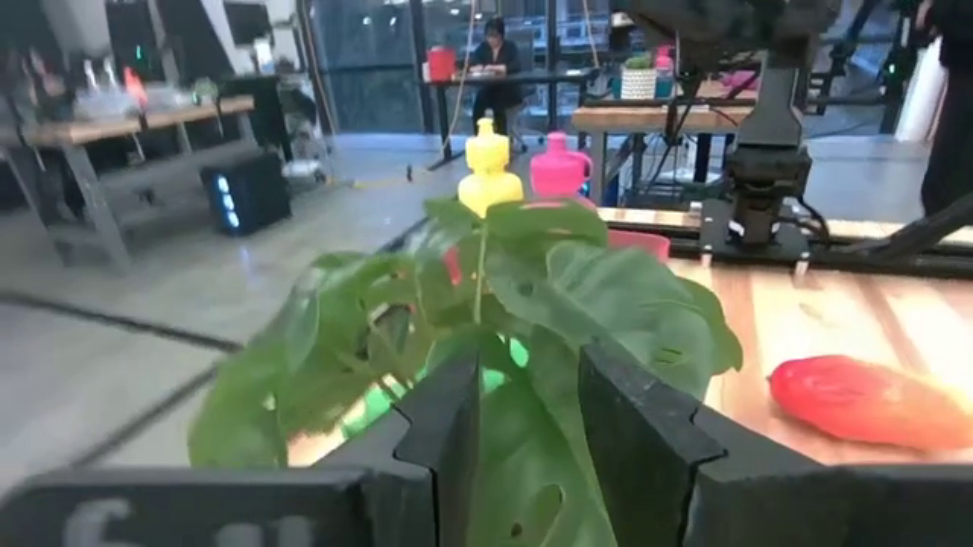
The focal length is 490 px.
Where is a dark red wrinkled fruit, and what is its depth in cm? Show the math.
Location: (870, 403)
Endpoints: (863, 441), (883, 366)
Apparent size = sqrt((883 - 863)**2 + (441 - 366)**2) = 78 px
Physical size ~ 5.3 cm
Distance from the camera = focal length * physical size / apparent size = 490 * 5.3 / 78 = 33.3 cm
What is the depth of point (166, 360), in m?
2.12
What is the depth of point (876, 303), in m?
0.52
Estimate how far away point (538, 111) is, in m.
4.65
